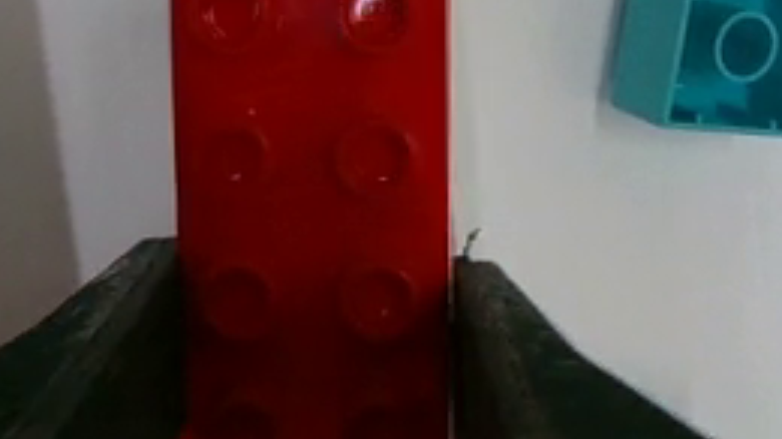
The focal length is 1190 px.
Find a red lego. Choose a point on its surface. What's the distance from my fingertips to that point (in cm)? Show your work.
Where the fingertips would meet: at (312, 278), depth ≈ 14.9 cm
Red lego: at (311, 46), depth ≈ 13.7 cm
Forward = object depth − fingertip depth = 13.7 − 14.9 = -1.2 cm
Right of the fingertips ≈ 0.0 cm
Down from the fingertips ≈ -2.8 cm
Straight-line distance = √(forward² + right² + down²) = √((-1.2)² + 0.0² + (-2.8)²) = 3.0 cm
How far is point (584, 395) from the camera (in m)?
0.096
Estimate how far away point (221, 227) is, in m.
0.141
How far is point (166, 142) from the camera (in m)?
0.209
